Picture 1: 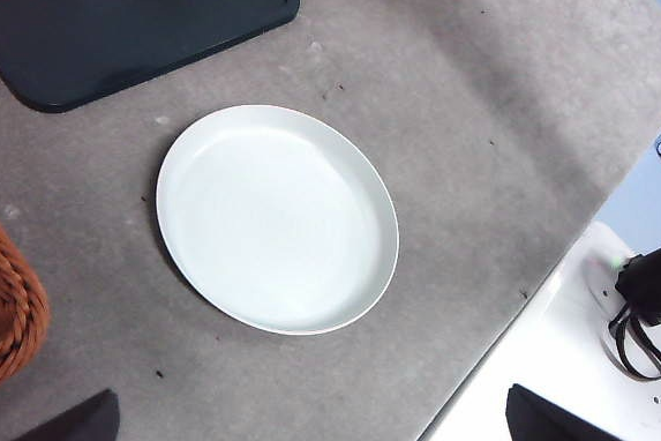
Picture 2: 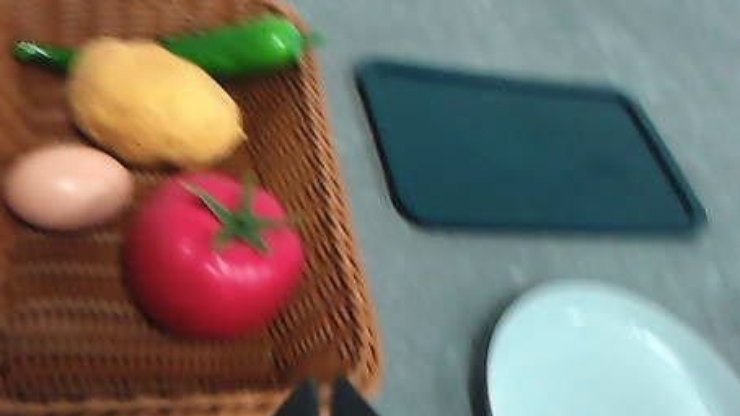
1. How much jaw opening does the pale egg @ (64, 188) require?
0.043 metres
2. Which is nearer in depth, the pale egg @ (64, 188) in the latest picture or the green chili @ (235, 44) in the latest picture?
The pale egg
